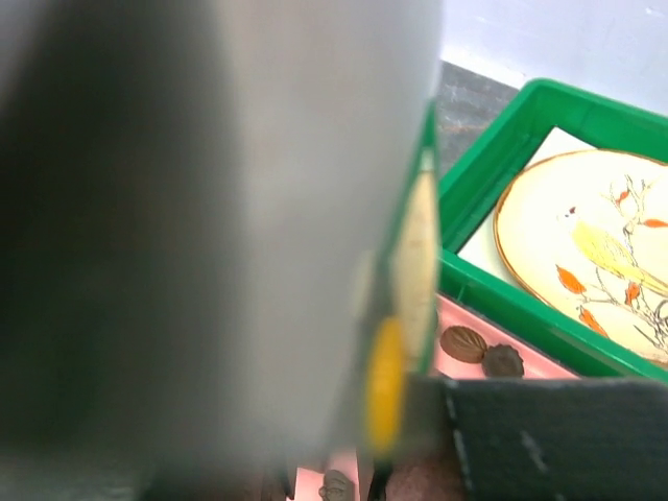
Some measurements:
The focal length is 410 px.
Question: What's the grasp width for the chocolate at (462,343)?
Answer: About 3.3 centimetres

Question: From the camera, how far is the chocolate at (462,343)?
Answer: About 30.3 centimetres

